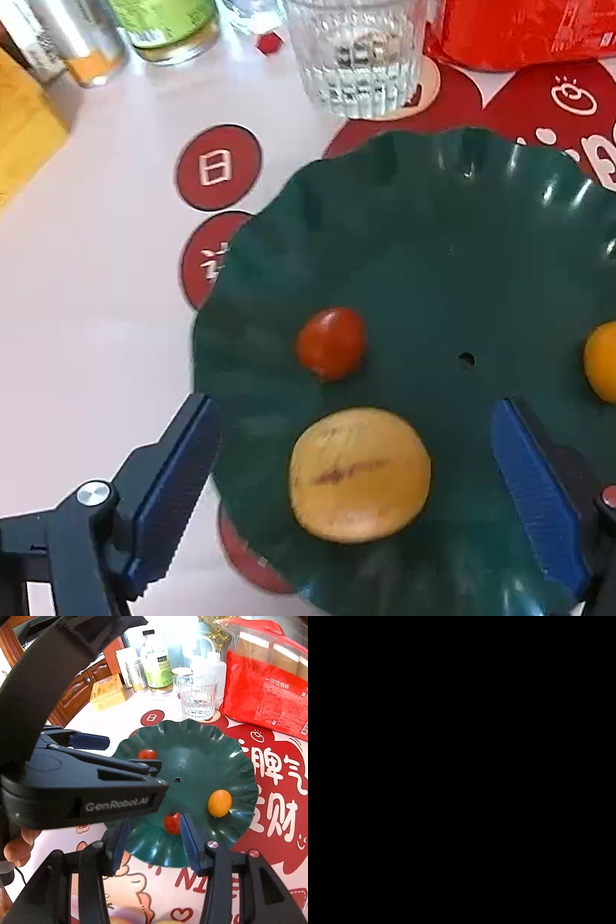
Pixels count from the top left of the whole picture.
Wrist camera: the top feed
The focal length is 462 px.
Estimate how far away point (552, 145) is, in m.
0.25
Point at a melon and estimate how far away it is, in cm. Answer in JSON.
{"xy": [358, 474], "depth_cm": 14.4}
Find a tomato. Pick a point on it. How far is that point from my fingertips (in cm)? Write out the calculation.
Where the fingertips would meet: at (350, 404), depth ~ 13.1 cm
Tomato: at (329, 341), depth ~ 19.0 cm
Ahead = object depth - fingertip depth = 19.0 - 13.1 = 5.9 cm
Right of the fingertips ~ -0.8 cm
Down from the fingertips ~ -1.1 cm
Straight-line distance = sqrt(ahead**2 + right**2 + down**2) = sqrt(5.9**2 + (-0.8)**2 + (-1.1)**2) = 6.1 cm
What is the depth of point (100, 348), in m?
0.22
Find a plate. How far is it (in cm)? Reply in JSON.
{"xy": [451, 197], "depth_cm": 22.4}
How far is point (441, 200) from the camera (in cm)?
22.4
